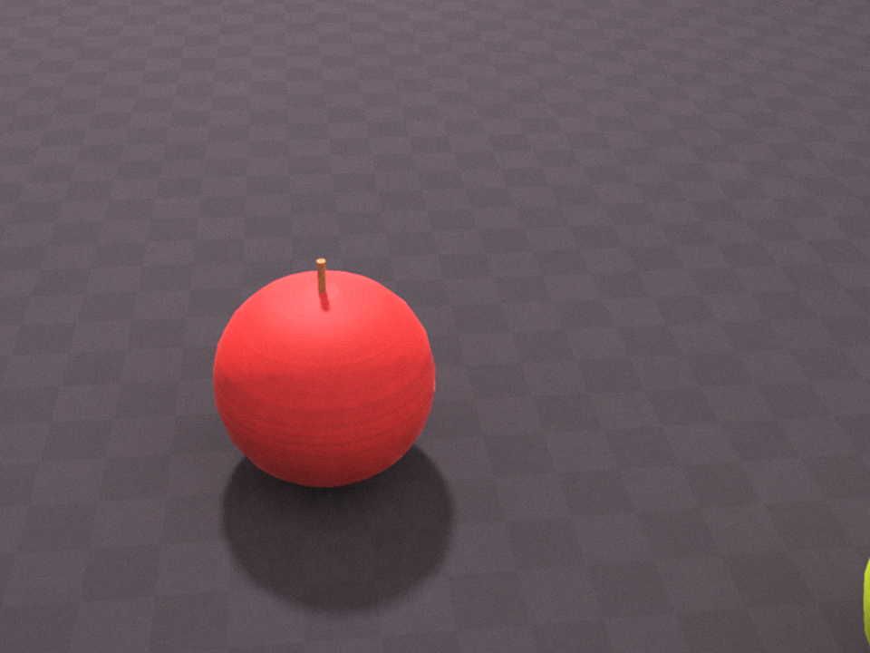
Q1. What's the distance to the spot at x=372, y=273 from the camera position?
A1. 0.46 m

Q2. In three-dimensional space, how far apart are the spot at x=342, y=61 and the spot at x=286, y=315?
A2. 0.38 m

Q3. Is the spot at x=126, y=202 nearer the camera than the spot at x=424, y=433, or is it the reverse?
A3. the spot at x=424, y=433

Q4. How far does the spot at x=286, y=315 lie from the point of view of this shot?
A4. 0.32 m

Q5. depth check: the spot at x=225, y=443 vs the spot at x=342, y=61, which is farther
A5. the spot at x=342, y=61

